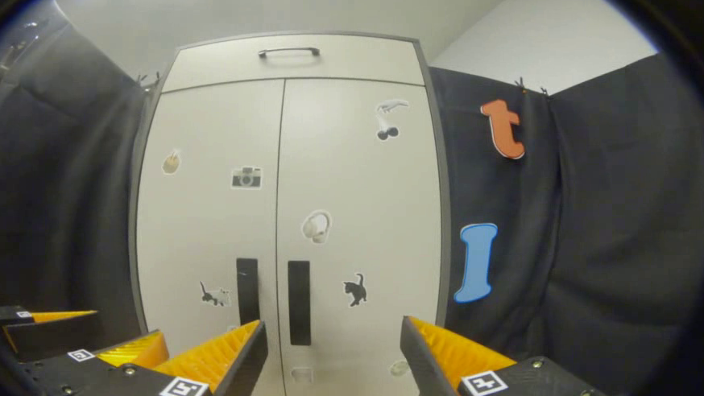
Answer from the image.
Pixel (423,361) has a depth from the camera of 10.3 centimeters.
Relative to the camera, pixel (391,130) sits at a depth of 36.7 centimeters.
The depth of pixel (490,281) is 66.5 centimeters.
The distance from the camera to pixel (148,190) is 31.4 centimeters.
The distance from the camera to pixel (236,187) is 33.1 centimeters.
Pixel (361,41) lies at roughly 40.0 centimeters from the camera.
